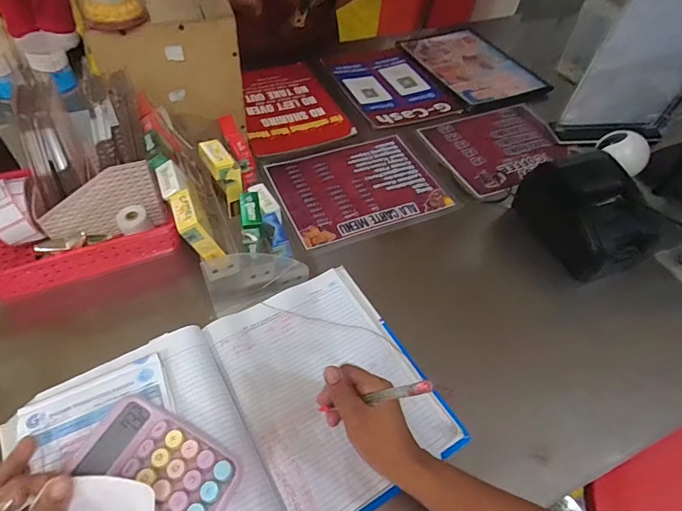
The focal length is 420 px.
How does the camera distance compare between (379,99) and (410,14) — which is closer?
(379,99)

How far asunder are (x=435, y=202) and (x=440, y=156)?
0.132 meters

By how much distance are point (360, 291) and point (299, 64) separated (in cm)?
67.2

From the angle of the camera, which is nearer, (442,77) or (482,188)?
(482,188)

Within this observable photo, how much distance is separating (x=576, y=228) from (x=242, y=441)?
0.546 meters

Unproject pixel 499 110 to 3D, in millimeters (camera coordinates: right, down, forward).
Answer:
(358, -328, 956)

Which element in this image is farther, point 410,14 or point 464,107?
point 410,14

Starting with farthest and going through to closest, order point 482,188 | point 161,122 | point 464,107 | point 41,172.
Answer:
point 464,107 → point 482,188 → point 161,122 → point 41,172

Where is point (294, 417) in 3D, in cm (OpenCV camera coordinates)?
(-5.2, 18.1, 46.2)

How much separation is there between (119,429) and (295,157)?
0.529m

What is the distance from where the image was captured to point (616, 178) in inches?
25.66

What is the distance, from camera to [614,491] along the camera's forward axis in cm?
80.6

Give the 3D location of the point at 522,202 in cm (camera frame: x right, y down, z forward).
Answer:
(29.7, -8.7, 69.3)

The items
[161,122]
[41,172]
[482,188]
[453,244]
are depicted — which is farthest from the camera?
[482,188]

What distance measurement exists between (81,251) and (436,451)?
1.659 feet

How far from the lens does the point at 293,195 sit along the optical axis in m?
0.706

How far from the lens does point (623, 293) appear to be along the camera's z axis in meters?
0.638

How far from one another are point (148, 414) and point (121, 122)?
351mm

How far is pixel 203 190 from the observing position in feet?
1.809

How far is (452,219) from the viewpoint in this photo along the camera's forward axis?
2.265 ft

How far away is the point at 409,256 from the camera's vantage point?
0.657 m

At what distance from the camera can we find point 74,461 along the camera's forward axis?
1.230 ft

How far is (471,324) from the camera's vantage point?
2.114 feet
